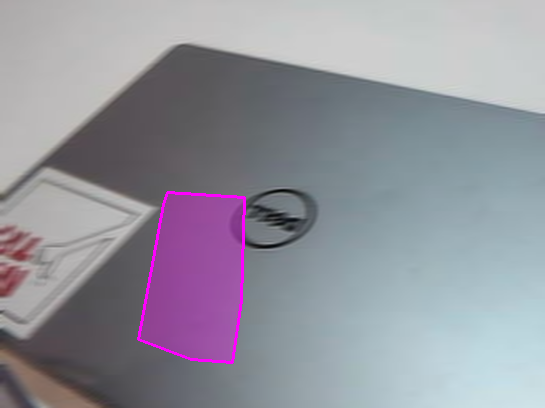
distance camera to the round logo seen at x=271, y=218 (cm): 35
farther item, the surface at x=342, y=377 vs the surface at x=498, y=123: surface at x=498, y=123
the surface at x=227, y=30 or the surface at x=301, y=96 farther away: surface at x=227, y=30
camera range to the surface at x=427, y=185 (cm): 34
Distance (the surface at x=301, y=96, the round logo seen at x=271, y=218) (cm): 10
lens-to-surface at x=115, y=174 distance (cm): 41
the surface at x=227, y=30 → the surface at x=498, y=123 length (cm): 25
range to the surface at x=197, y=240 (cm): 35
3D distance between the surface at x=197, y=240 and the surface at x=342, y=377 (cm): 11
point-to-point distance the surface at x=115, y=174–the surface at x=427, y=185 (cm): 17
